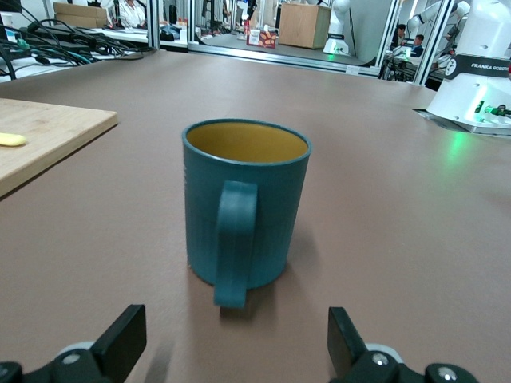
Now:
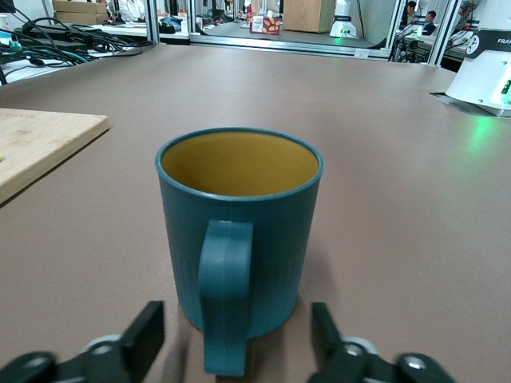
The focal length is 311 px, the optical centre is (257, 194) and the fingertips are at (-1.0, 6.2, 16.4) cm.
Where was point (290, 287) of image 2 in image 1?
[281, 248]
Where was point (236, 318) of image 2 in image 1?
[242, 253]
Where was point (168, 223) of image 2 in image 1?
[188, 187]
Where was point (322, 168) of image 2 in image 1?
[311, 149]
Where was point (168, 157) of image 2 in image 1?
[191, 136]
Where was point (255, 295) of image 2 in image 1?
[254, 248]
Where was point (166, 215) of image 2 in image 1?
[187, 180]
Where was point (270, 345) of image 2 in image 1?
[263, 295]
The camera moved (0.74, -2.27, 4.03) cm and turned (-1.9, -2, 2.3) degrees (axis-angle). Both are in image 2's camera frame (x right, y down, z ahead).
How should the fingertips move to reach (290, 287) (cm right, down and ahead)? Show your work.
In image 1: (281, 248)
Lens distortion: small
With the camera's turn undone = (281, 248) rotated by (1.9, 2, -2.3) degrees = (294, 236)
Parallax in y = 236 - 287 = -51 px
Pixels from centre = 236 - 194 = 42 px
Depth = (focal length * move down - pixels from centre * move ahead) / parallax = (311 * (-2.27) - 42 * 4.03) / (-51) = (-705.97 - 169.26) / (-51) = -875.23 / (-51) = 17.2 cm
Right of the camera = (x - centre x) * depth / focal length = (290 - 257) * 17.2 / 311 = 1.8 cm
Down from the camera = (y - centre y) * depth / focal length = (287 - 194) * 17.2 / 311 = 5.1 cm
From the fingertips = (right, down, depth) - fingertips = (1.8, 5.1, 17.2) - (-1.0, 6.2, 16.4) = (2.8, -1.1, 0.8) cm
Would the fingertips close on that exact spot? maybe
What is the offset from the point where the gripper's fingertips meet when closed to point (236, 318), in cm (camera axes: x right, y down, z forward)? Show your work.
In image 1: (242, 253)
Lens distortion: small
With the camera's turn undone = (242, 253) rotated by (1.9, 2, -2.3) degrees = (255, 243)
Parallax in y = 243 - 318 = -75 px
Pixels from centre = 243 - 194 = 49 px
Depth = (focal length * move down - pixels from centre * move ahead) / parallax = (311 * (-2.27) - 49 * 4.03) / (-75) = (-705.97 - 197.47) / (-75) = -903.44 / (-75) = 12.0 cm
Right of the camera = (x - centre x) * depth / focal length = (236 - 257) * 12.0 / 311 = -0.8 cm
Down from the camera = (y - centre y) * depth / focal length = (318 - 194) * 12.0 / 311 = 4.8 cm
From the fingertips = (right, down, depth) - fingertips = (-0.8, 4.8, 12.0) - (-1.0, 6.2, 16.4) = (0.2, -1.4, -4.4) cm
Would the fingertips close on that exact spot? maybe
